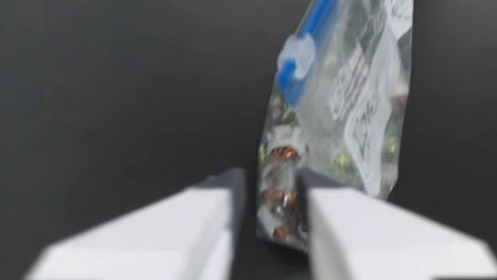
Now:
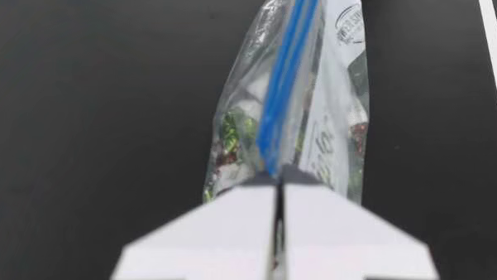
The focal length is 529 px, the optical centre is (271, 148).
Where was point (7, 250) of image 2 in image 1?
[83, 188]
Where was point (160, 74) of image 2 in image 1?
[221, 46]
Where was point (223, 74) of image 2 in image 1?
[277, 49]
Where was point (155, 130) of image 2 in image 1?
[215, 94]
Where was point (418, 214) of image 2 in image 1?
[449, 181]
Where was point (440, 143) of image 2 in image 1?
[471, 121]
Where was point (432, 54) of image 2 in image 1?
[468, 43]
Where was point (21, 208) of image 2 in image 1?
[95, 153]
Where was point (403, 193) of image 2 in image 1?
[435, 162]
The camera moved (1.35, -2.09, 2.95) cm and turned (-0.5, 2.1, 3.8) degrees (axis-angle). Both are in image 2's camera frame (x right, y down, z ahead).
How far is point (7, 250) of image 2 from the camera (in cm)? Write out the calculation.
In image 1: (83, 188)
Lens distortion: small
With the camera's turn undone = (83, 188) rotated by (0.5, -2.1, -3.8) degrees = (64, 197)
Disparity in x = 64 − 7 = 57 px
Pixels from centre = 64 − 271 = -207 px
Depth = (focal length × move right − pixels from centre × move ahead) / disparity = (529 × 1.35 − (-207) × 2.95) / 57 = (714.15 − (-610.65)) / 57 = 1324.8 / 57 = 23.2 cm
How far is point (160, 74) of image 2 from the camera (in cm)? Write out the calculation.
In image 1: (221, 46)
Lens distortion: small
With the camera's turn undone = (221, 46) rotated by (0.5, -2.1, -3.8) degrees = (194, 45)
Disparity in x = 194 − 160 = 34 px
Pixels from centre = 194 − 271 = -77 px
Depth = (focal length × move right − pixels from centre × move ahead) / disparity = (529 × 1.35 − (-77) × 2.95) / 34 = (714.15 − (-227.15)) / 34 = 941.3 / 34 = 27.7 cm
